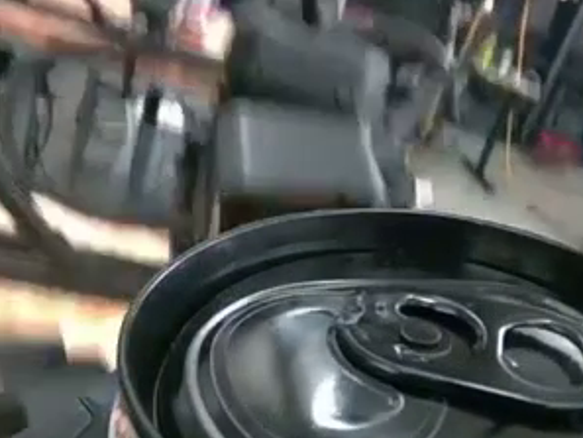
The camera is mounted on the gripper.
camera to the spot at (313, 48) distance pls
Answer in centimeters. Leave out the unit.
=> 22.3
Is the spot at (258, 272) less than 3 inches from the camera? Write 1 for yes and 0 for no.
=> 0
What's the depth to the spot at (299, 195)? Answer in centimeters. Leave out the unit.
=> 16.5
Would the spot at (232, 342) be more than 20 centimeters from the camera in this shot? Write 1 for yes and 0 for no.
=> 0
